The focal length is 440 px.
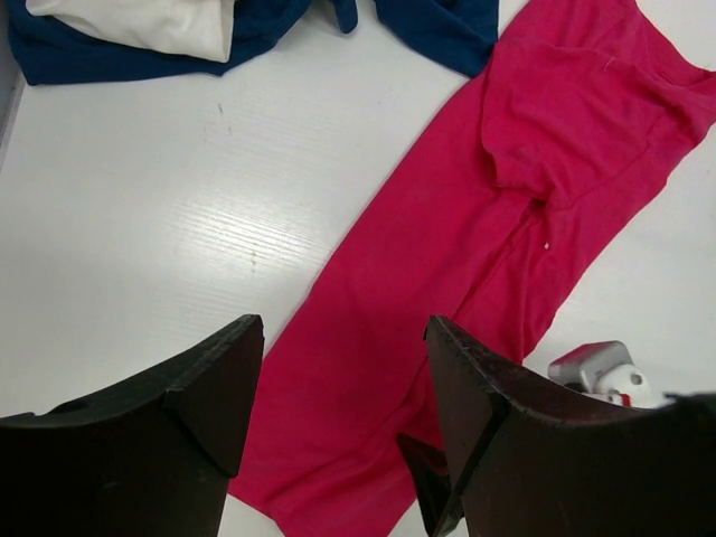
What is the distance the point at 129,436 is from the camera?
0.065m

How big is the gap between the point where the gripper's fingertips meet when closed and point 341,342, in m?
0.236

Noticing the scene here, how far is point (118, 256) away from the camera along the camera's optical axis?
1.179ft

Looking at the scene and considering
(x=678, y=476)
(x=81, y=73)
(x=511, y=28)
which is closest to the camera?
(x=678, y=476)

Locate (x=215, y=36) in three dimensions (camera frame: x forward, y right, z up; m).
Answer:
(0.342, -0.115, 0.188)

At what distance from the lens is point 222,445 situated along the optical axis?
10.7 centimetres

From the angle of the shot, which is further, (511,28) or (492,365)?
(511,28)

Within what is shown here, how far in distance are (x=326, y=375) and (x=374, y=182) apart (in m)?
0.175

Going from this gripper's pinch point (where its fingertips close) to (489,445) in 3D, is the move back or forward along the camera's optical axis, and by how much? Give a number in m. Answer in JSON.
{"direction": "back", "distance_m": 0.070}

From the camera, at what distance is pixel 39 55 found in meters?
0.336

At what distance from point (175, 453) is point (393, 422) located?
32.3 centimetres

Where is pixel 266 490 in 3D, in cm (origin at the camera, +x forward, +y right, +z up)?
(37.1, -8.0, -18.4)

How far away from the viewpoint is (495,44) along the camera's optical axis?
39.4cm

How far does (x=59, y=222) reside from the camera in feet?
1.156

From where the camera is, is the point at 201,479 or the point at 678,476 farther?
the point at 201,479

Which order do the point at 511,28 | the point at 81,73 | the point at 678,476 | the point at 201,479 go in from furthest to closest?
the point at 511,28 > the point at 81,73 > the point at 201,479 > the point at 678,476

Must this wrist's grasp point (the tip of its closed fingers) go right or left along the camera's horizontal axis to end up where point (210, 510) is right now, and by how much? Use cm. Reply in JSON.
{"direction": "left", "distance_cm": 2.9}

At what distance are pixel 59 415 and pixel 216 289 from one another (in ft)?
1.025

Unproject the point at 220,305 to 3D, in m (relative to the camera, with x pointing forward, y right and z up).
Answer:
(0.372, -0.119, -0.027)

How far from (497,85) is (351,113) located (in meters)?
0.136

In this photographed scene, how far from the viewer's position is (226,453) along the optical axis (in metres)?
0.111

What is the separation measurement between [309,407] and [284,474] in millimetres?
60

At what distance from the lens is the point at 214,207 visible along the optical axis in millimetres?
371

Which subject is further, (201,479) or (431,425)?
(431,425)

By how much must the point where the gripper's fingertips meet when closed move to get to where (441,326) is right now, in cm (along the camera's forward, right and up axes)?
(-2.2, 2.9, 0.1)

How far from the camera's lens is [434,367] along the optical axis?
13.6cm

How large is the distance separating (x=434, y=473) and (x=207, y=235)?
258 mm
